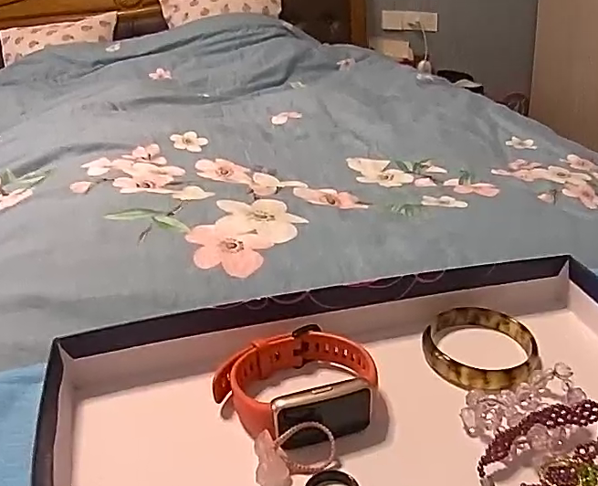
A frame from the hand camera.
Relative to pixel (x=234, y=482), how far back does pixel (x=259, y=364) sit? I need it in cm. Leave out the unit.
5.2
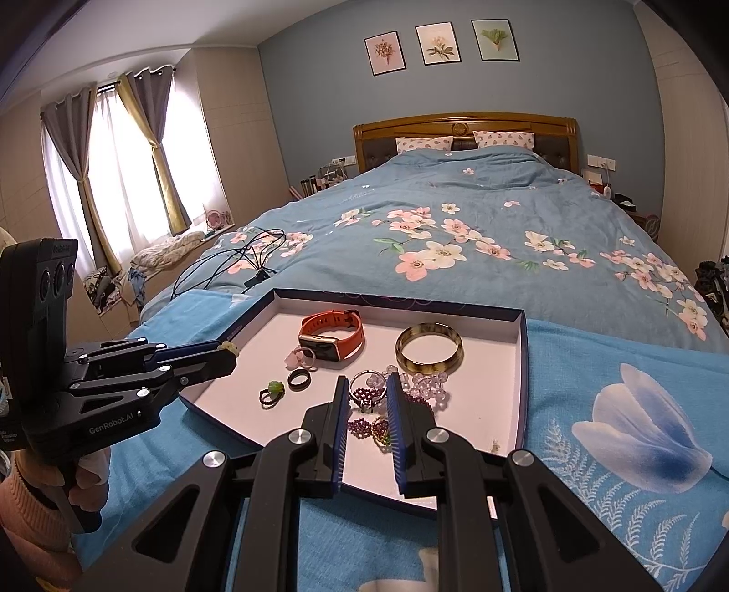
Relative to pixel (x=424, y=372), how far back does pixel (x=465, y=238) sit? I need it in cm. Leave out the unit.
37.7
